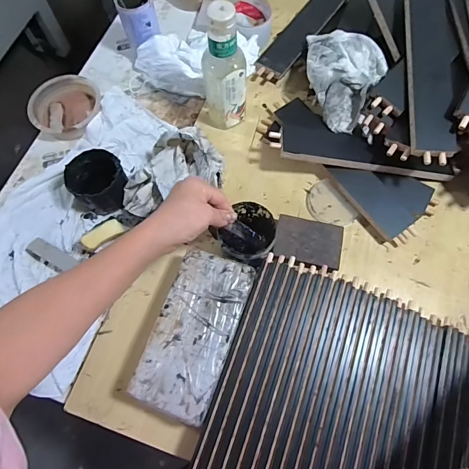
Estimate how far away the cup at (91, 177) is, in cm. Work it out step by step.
Edges: (96, 148), (96, 213)
Real size ≈ 10.5 cm
Size in the image = 213 - 148 = 65 px
Focal length ≈ 350 px
Distance from the camera = focal length × real size / size in the image = 350 × 10.5 / 65 = 56.5 cm
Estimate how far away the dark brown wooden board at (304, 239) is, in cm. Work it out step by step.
Edges: (275, 236), (341, 249)
Real size ≈ 10.1 cm
Size in the image = √((341 - 275)² + (249 - 236)²) = 67 px
Distance from the camera = focal length × real size / size in the image = 350 × 10.1 / 67 = 52.8 cm
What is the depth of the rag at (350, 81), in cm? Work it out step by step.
Edges: (342, 30), (342, 133)
Real size ≈ 17.1 cm
Size in the image = 133 - 30 = 103 px
Distance from the camera = focal length × real size / size in the image = 350 × 17.1 / 103 = 58.1 cm
